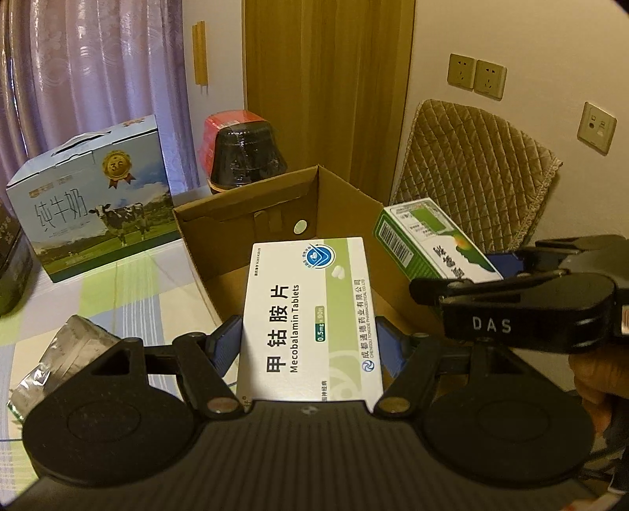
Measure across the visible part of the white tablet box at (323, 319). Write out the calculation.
Real size ≈ 6.7 cm
Edge pixels: (243, 321), (374, 318)
Size in pixels = √((374 - 243)² + (321 - 318)²) = 131 px
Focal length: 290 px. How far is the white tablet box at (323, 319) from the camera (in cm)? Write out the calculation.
Distance = focal length × real size / size in pixels = 290 × 6.7 / 131 = 14.8 cm
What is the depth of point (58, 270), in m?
0.368
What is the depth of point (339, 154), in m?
0.781
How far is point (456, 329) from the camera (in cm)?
12.3
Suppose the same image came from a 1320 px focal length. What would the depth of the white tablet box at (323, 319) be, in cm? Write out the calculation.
Distance = focal length × real size / size in pixels = 1320 × 6.7 / 131 = 67.5 cm
